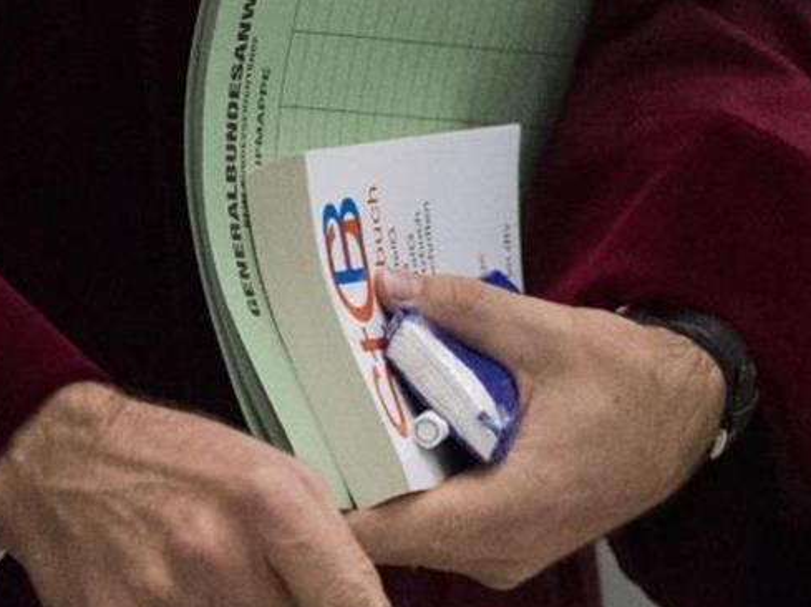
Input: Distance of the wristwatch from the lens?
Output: Roughly 4.6 feet from the viewpoint.
